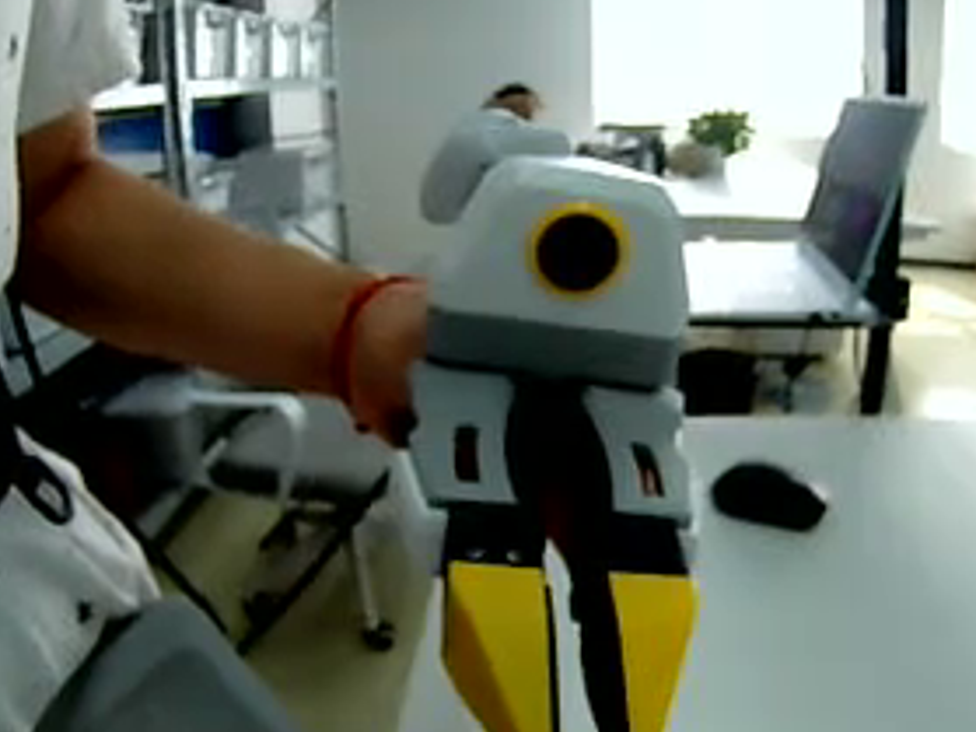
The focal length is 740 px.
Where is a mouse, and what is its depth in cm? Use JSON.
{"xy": [760, 492], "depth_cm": 59.9}
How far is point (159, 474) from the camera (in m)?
1.73
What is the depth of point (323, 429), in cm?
150.0
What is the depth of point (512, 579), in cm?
16.4
